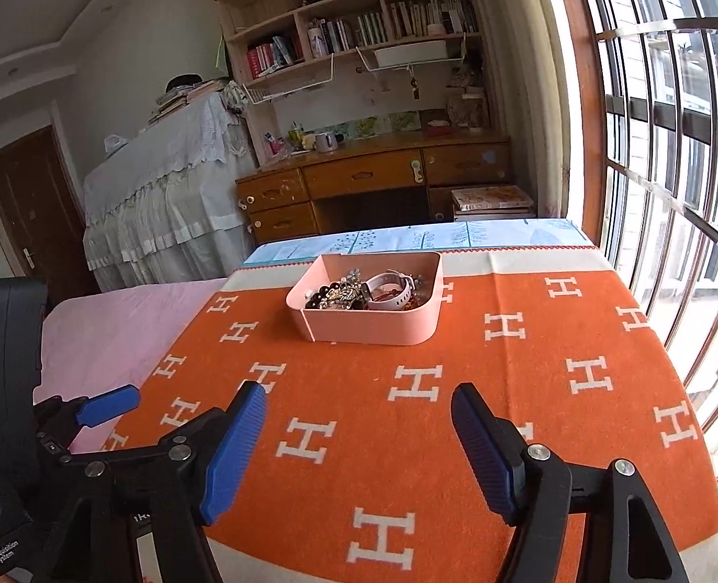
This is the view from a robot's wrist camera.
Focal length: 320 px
Could you estimate how far the point at (513,117) is from the camera?

0.994 meters

The point at (223,88) or the point at (327,436): which one is farther away from the camera?

The point at (223,88)

Is the point at (414,488) or the point at (191,370) the nearer one?

The point at (414,488)

Camera distance of the point at (265,179)?

1.324 meters

Say the depth of the point at (404,101).

1.483 meters

how far is the point at (513,117) from the point at (327,436) in real life

1.244 meters

